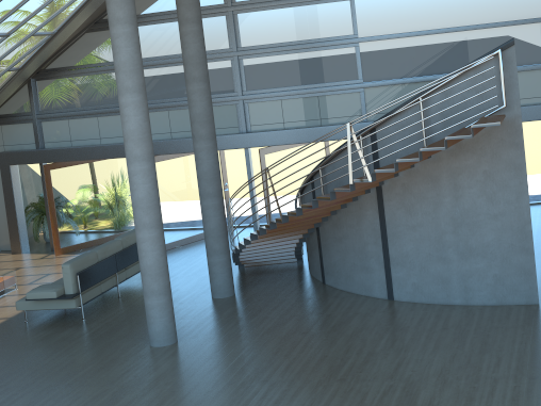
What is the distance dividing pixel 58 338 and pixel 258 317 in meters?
2.95

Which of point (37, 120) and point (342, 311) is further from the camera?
point (37, 120)

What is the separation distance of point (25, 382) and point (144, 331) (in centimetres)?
206

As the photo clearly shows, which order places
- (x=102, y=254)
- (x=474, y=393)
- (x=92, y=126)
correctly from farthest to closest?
(x=92, y=126) → (x=102, y=254) → (x=474, y=393)

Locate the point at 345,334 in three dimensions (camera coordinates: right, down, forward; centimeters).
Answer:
(100, 173, 1266)

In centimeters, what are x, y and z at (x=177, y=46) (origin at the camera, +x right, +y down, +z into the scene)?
(-189, -318, 1913)

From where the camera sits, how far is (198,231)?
2045 centimetres

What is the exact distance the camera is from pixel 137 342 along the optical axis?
533 inches

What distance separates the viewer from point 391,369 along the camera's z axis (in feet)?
36.5

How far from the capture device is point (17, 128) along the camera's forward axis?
69.6 feet

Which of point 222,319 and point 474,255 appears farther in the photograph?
point 222,319

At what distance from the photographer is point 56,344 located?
14.0 m

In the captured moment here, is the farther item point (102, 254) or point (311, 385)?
point (102, 254)

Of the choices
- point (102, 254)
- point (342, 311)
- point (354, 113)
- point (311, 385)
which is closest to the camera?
point (311, 385)

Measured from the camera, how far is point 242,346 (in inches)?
500

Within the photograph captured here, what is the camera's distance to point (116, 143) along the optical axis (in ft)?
65.4

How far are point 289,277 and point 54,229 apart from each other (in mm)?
6682

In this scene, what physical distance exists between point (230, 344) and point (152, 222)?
1942 millimetres

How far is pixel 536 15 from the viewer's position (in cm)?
1738

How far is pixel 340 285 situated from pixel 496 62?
447cm

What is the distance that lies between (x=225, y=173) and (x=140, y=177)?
820 centimetres

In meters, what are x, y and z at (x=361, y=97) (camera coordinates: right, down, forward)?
(1.77, -2.05, 18.21)

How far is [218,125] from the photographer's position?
19.1 metres
